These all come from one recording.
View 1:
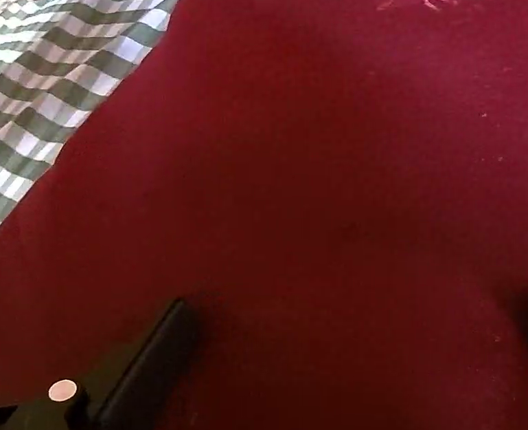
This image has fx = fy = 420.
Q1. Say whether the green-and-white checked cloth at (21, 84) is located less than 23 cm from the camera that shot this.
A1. no

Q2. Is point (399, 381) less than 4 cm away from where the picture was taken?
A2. no

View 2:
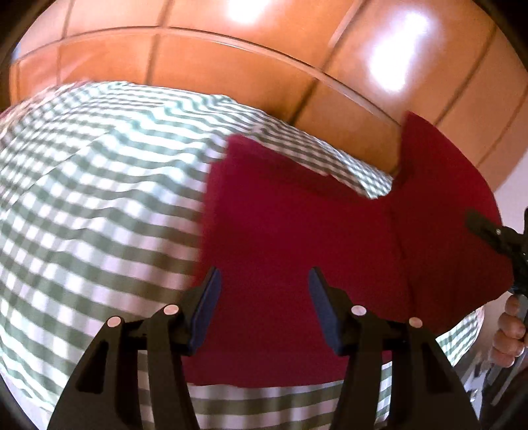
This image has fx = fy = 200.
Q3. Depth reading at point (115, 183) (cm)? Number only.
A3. 18

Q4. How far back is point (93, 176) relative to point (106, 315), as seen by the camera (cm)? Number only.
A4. 6

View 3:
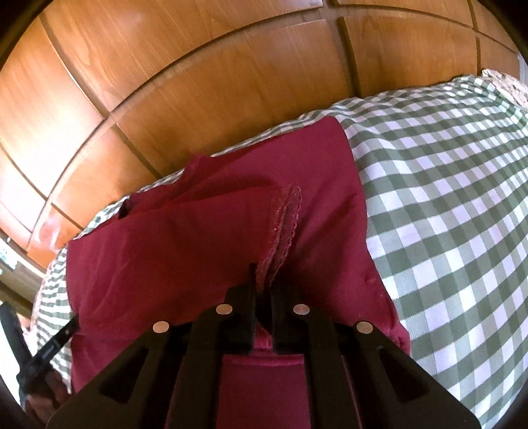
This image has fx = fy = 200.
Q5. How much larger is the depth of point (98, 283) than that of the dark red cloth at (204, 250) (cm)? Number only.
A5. 2

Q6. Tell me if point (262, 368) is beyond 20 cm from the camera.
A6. no

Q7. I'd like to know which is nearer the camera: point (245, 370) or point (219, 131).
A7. point (245, 370)

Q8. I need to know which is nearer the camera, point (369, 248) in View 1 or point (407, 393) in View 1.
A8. point (407, 393) in View 1

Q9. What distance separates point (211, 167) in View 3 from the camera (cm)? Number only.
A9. 21

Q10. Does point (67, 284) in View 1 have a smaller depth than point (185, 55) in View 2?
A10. yes

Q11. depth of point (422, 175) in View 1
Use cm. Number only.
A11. 13

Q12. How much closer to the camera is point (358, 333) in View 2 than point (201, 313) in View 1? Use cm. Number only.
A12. 6

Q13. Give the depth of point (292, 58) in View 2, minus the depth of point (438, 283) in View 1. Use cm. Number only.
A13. 24

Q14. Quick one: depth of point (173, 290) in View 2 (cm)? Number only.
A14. 15

